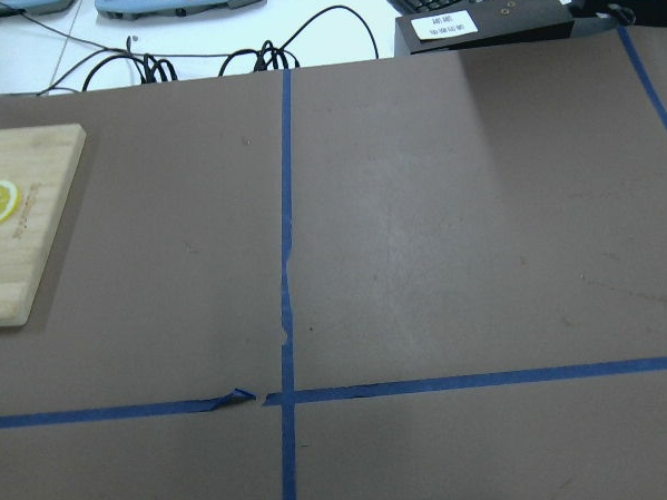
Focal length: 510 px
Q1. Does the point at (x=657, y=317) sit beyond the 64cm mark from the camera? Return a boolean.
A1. false

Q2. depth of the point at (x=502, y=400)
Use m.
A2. 0.397

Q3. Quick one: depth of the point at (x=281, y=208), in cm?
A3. 51.4

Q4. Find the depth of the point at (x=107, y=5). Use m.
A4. 0.863

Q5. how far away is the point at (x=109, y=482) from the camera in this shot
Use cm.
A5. 38.7

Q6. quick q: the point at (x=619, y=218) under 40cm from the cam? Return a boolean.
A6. false

